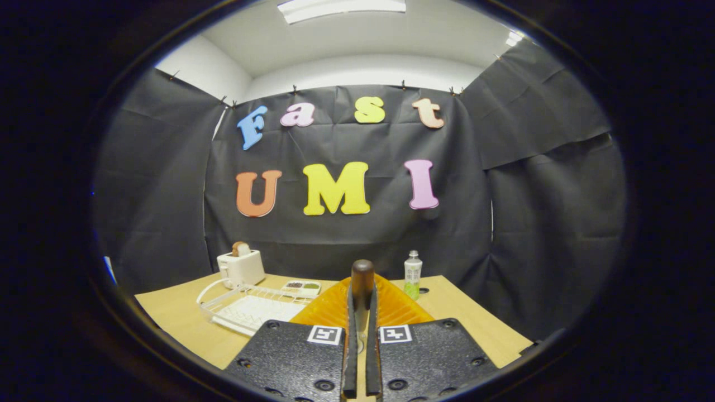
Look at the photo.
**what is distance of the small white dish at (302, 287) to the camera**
Depth: 64.9 cm.

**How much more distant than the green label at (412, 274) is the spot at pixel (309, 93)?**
About 45.1 cm.

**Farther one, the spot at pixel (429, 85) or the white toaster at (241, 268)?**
Farther: the spot at pixel (429, 85)

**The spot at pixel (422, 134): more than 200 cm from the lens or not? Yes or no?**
no

